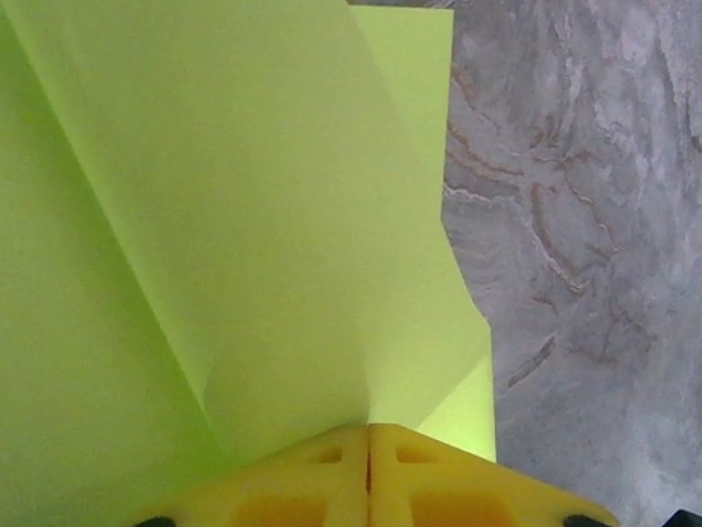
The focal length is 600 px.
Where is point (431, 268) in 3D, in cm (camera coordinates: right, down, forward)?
(1.3, 0.1, 9.8)

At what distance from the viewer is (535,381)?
16.3 centimetres

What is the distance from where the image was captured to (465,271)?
0.12 metres

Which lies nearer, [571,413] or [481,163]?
[481,163]

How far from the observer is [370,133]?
0.08 m

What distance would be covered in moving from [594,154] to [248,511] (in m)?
0.13

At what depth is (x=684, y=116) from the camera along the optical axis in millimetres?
202

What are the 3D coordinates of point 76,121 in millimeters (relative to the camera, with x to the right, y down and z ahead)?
(-28, -14, 59)

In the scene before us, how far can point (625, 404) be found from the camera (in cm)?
23.2

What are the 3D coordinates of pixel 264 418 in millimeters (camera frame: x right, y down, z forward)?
(-12, 21, 82)

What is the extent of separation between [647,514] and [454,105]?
292mm

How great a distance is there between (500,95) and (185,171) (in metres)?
0.07

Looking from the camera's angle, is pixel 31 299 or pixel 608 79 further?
pixel 608 79

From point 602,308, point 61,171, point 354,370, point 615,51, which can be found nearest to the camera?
point 61,171

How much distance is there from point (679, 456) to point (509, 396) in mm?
245

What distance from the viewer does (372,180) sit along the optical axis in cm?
8.5

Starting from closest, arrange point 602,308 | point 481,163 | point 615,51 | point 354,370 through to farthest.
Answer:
point 354,370 → point 481,163 → point 615,51 → point 602,308

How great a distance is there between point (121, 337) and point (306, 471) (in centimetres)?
2.8

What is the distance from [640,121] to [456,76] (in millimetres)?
96

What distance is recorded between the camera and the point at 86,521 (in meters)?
0.07

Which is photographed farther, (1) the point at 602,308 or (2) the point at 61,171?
(1) the point at 602,308

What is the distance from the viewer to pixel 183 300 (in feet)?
0.23

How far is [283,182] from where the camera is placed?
74 mm
